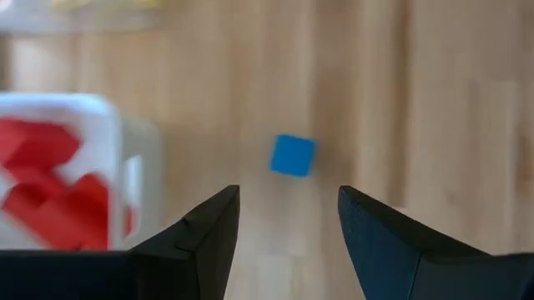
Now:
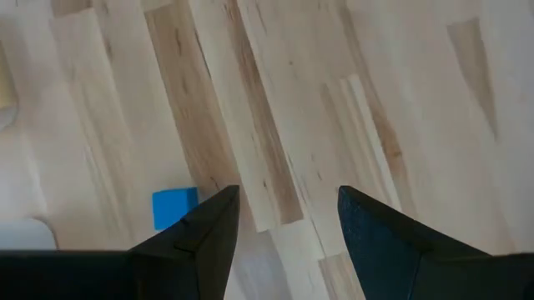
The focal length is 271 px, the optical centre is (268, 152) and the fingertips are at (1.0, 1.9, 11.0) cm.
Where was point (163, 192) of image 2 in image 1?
[286, 137]
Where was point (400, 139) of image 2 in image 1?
out of view
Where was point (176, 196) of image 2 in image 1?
[298, 145]
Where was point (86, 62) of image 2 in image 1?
out of view
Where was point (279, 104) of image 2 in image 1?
[422, 90]
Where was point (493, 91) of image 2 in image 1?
out of view
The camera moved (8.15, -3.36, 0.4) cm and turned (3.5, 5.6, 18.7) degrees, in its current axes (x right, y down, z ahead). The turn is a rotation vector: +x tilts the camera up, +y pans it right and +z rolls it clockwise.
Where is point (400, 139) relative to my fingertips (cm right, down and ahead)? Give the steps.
Match in image 1: out of view, so can't triangulate
Depth: about 25.1 cm
Right of the camera = (x - centre x) * depth / focal length = (400 - 268) * 25.1 / 271 = 12.2 cm
Down from the camera = (y - centre y) * depth / focal length = (139 - 152) * 25.1 / 271 = -1.2 cm
From the fingertips = (right, down, depth) - fingertips = (12.2, -1.2, 25.1) - (1.0, 1.9, 11.0) = (11.2, -3.1, 14.1) cm
Between the fingers? no
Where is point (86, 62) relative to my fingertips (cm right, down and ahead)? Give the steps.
Match in image 1: out of view, so can't triangulate
Depth: about 25.4 cm
Right of the camera: about -17.3 cm
Down from the camera: about -8.5 cm
From the fingertips = (right, down, depth) - fingertips = (-17.3, -8.5, 25.4) - (1.0, 1.9, 11.0) = (-18.3, -10.4, 14.4) cm
Between the fingers? no
